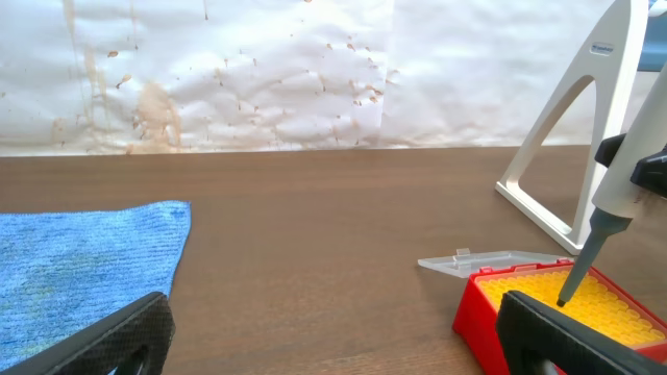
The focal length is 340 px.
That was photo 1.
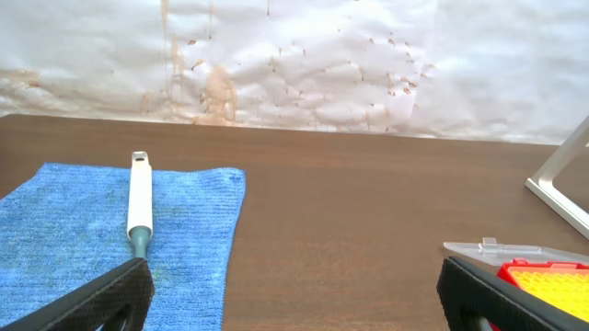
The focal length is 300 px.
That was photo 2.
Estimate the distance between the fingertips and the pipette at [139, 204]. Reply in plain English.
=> Straight-line range from the fingertips to the pipette at [139, 204]: 11 in.
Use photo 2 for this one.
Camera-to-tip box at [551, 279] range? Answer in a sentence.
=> Along the camera's viewing axis, the tip box at [551, 279] is 10 in out.
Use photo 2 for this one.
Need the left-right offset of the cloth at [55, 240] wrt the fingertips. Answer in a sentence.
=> The lateral shift required before the jaws line up with the cloth at [55, 240] is 10 in left.
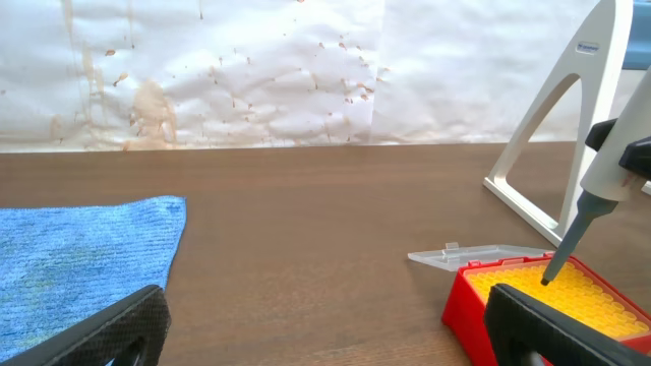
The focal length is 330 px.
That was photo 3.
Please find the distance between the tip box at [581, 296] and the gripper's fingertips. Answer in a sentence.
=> The separation between the fingertips and the tip box at [581, 296] measures 11 in.
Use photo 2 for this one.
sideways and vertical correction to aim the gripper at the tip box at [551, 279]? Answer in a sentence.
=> Lining up the fingers on the tip box at [551, 279] means moving them 9 in right and 5 in down.
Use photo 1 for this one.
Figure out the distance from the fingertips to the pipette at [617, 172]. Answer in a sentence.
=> The separation between the fingertips and the pipette at [617, 172] measures 9 in.
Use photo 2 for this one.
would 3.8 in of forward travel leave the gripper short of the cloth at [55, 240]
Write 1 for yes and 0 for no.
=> 1
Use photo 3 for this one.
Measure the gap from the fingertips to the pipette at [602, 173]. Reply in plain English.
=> Straight-line range from the fingertips to the pipette at [602, 173]: 9 in.
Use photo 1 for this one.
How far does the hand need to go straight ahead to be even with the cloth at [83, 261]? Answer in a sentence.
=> Only counting the approach direction, the cloth at [83, 261] is forward of the fingertip plane by 7 in.
